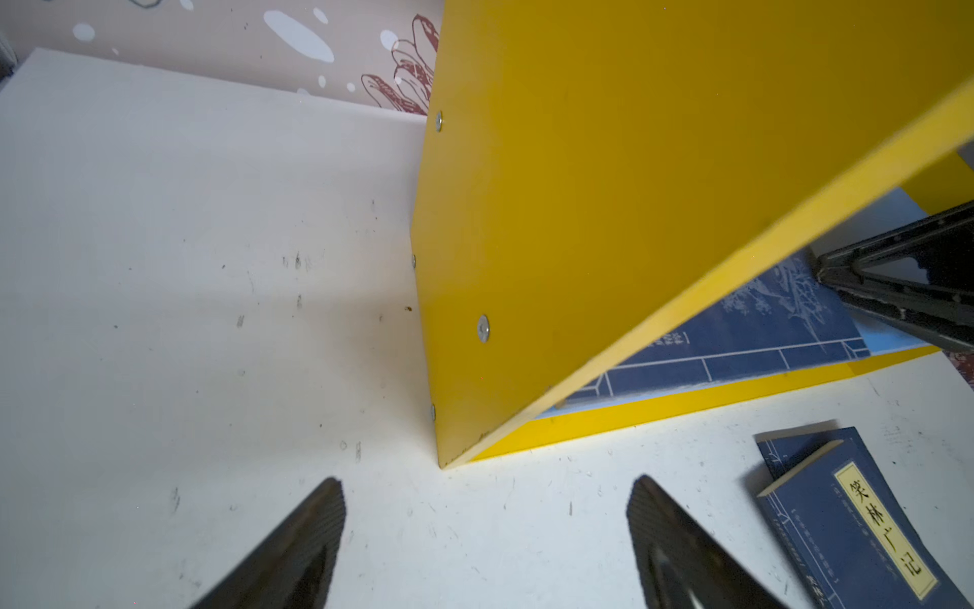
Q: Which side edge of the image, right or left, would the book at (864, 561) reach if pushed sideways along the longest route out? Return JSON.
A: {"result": "left"}
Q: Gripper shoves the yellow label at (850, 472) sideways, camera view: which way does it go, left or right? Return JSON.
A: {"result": "right"}
